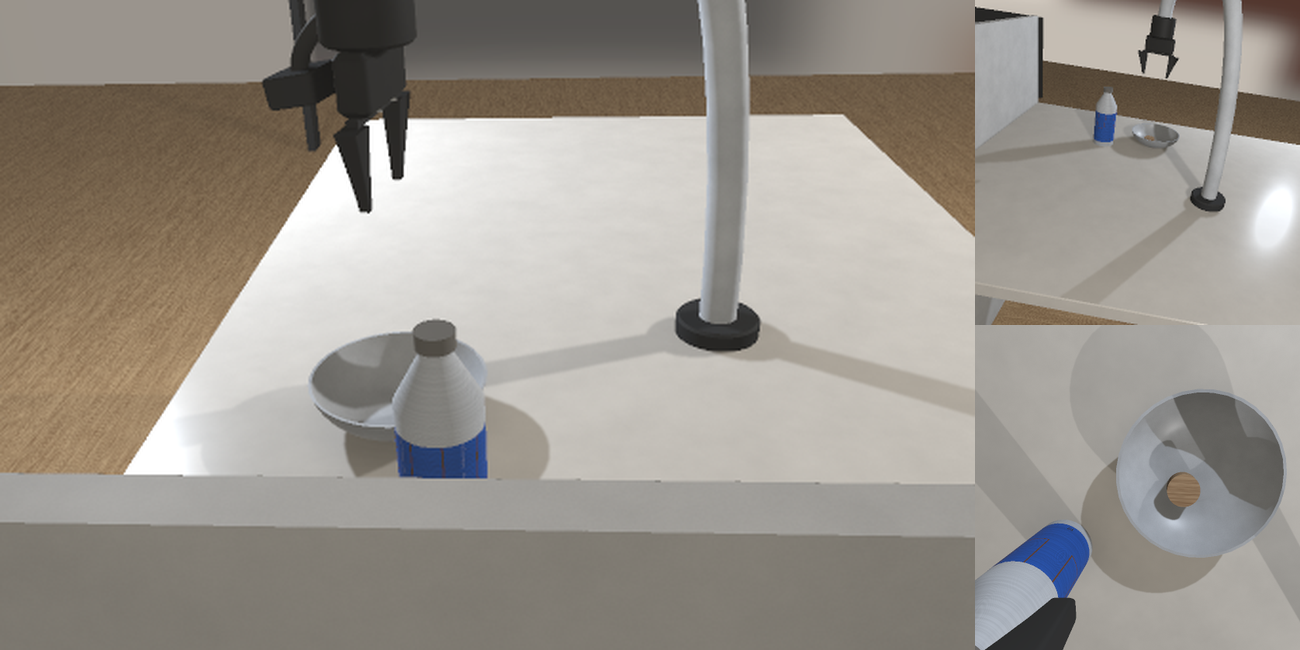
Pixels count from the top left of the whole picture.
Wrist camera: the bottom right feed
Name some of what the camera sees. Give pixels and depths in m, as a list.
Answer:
- bottle [1011, 595]: 0.190 m
- bowl [1216, 458]: 0.297 m
- cylinder [1183, 489]: 0.285 m

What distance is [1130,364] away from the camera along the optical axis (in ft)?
0.96

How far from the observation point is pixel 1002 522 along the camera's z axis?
0.34m

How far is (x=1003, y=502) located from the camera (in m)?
0.33

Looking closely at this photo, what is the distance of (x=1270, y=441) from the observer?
260 millimetres

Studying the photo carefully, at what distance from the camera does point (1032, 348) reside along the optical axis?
0.975 feet

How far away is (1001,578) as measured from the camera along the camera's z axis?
0.20m

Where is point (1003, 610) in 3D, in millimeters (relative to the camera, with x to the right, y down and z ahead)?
(-87, 80, 182)

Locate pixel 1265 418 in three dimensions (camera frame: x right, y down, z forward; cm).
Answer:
(12.1, -6.5, 24.8)

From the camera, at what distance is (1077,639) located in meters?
0.36

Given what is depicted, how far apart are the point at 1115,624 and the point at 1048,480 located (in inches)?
7.83

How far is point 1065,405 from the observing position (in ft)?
1.00
